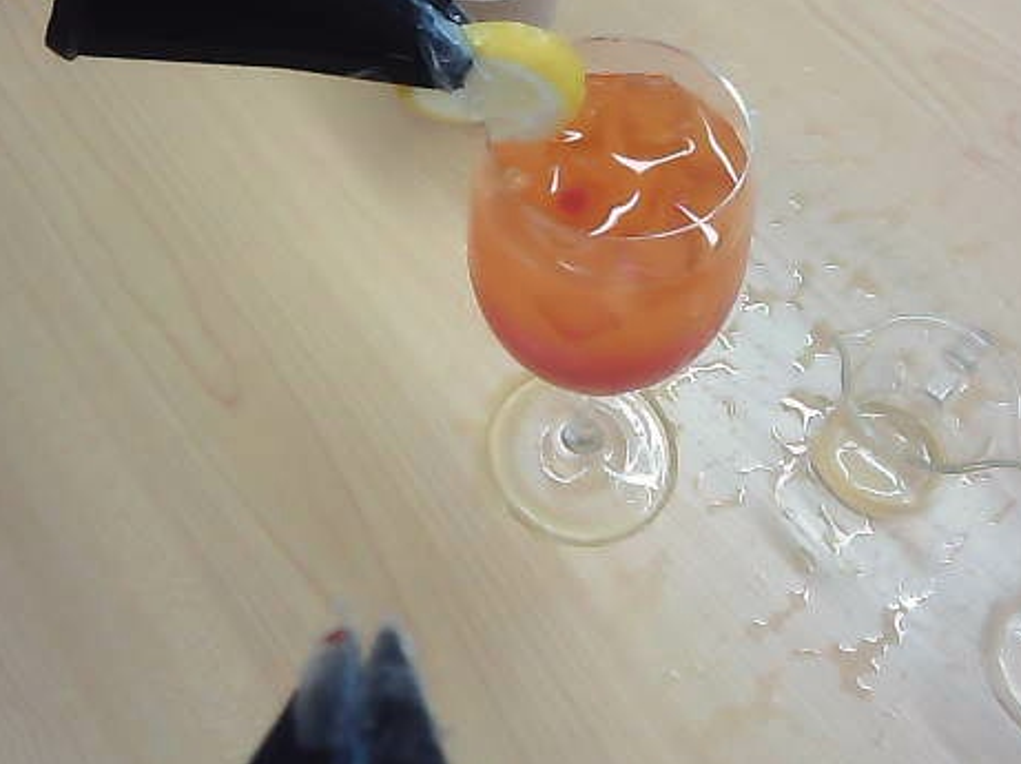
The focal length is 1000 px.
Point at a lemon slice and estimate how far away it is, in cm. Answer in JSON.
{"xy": [526, 87], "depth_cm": 22.6}
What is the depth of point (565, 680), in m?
0.362
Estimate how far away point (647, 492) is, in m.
0.398
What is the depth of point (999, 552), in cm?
37.9
